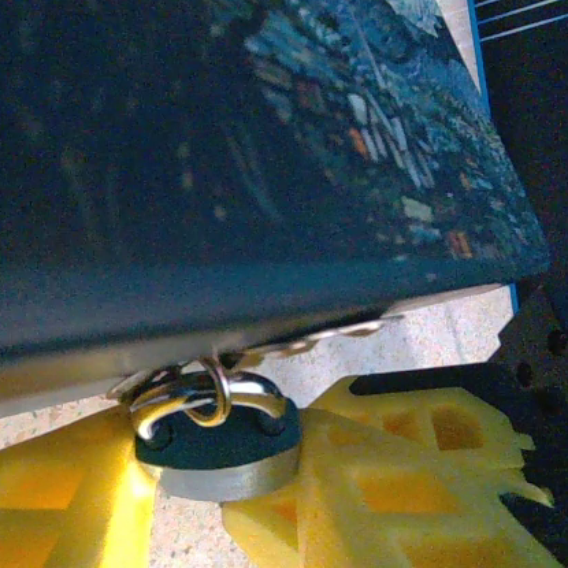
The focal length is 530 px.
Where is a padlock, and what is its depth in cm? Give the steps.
Pixel: (216, 431)
Opposite edges: (135, 441), (298, 421)
Span in the image = sqrt((298 - 135)^2 + (441 - 421)^2) = 164 px
Physical span ≈ 2.5 cm
Distance from the camera = focal length * physical span / span in the image = 530 * 2.5 / 164 = 8.1 cm
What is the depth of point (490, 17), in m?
0.57
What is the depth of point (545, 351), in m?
0.14
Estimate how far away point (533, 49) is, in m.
0.55
